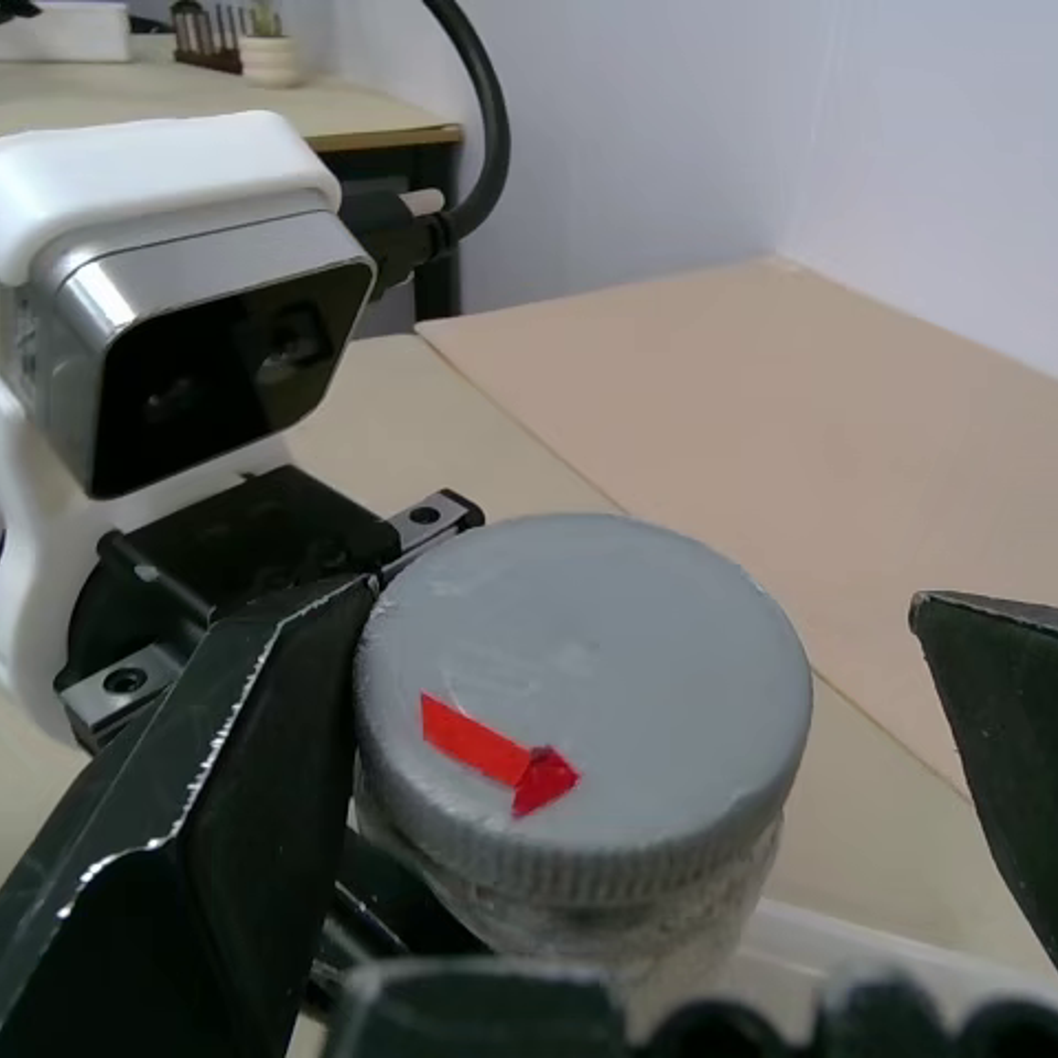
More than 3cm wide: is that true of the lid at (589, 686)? yes
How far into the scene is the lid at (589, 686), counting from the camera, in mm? 88mm.
